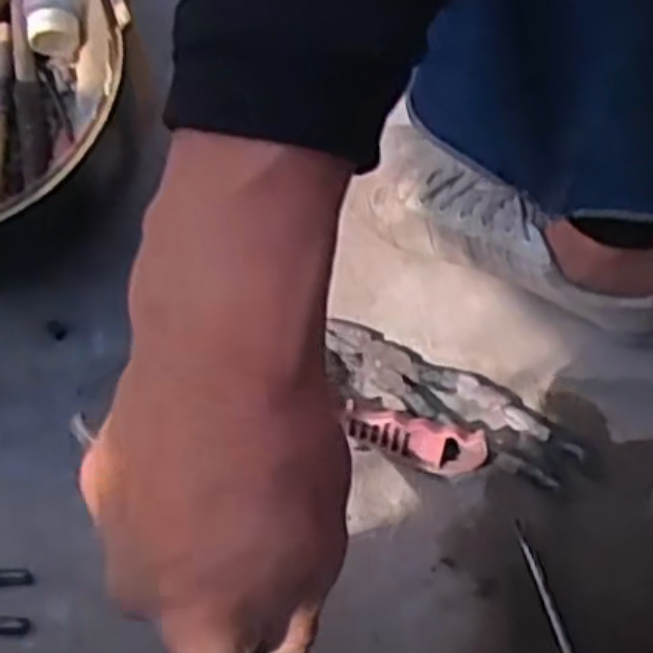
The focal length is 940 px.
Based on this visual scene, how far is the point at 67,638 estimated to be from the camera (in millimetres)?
580

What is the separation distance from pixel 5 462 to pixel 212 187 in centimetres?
44.8

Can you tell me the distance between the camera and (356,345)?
2.160ft

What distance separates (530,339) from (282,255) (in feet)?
1.504

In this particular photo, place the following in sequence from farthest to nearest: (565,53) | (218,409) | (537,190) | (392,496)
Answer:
(392,496) → (537,190) → (565,53) → (218,409)

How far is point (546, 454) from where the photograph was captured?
641 millimetres

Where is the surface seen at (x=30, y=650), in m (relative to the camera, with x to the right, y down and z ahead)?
(-0.187, 0.205, 0.574)

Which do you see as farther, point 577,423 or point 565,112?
point 577,423

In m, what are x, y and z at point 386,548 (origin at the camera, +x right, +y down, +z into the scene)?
(0.040, 0.147, 0.617)

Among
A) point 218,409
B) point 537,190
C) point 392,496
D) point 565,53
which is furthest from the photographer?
point 392,496

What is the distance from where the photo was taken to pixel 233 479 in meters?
0.263

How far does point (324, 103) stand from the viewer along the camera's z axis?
0.252 meters

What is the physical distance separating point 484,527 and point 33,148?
418 mm

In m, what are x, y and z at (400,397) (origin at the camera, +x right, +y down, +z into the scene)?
(0.051, 0.049, 0.655)

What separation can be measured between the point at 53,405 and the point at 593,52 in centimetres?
40.8

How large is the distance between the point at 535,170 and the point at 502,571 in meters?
0.255

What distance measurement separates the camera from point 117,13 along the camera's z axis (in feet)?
1.764

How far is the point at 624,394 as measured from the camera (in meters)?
0.671

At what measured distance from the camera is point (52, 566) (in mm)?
600

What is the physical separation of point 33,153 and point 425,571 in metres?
0.407

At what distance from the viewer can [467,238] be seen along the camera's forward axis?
656mm

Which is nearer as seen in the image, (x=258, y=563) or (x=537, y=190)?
(x=258, y=563)

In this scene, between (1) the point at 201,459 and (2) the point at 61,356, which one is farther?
(2) the point at 61,356
